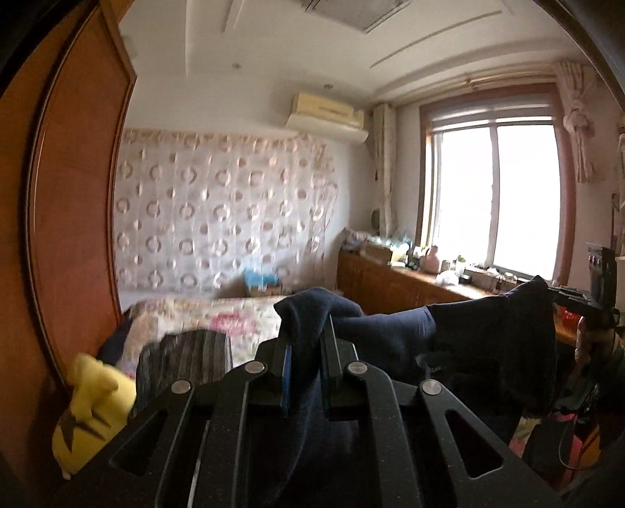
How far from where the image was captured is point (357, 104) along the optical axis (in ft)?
7.318

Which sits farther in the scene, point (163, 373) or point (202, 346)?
point (202, 346)

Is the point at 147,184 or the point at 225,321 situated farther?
the point at 147,184

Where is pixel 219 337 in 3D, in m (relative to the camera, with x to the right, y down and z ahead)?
(-0.193, 0.163, 0.494)

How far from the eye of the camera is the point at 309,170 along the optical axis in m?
2.224

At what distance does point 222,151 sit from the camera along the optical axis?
1854 mm

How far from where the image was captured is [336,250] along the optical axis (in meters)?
2.513

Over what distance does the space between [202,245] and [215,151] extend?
2.735 ft

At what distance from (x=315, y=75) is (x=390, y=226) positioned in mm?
1690

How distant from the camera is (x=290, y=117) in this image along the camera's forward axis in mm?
1863

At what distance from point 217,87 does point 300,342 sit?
2419 mm

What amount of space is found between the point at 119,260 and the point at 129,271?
5.42 inches

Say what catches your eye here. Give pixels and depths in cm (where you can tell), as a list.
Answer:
- yellow plush toy (90, 410)
- dark blue garment (488, 332)
- wooden counter (395, 281): 187.5 cm
- window (504, 195)
- air conditioner (328, 113): 202.0 cm
- folded dark patterned cloth (184, 360): 39.5 cm

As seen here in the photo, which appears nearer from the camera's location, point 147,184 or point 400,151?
point 147,184

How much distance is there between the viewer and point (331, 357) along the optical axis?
85 mm

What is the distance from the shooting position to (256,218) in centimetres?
212.3

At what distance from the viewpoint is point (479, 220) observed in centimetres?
162.0

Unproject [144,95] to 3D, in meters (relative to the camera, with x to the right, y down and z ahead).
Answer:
(-1.456, -1.508, 1.395)
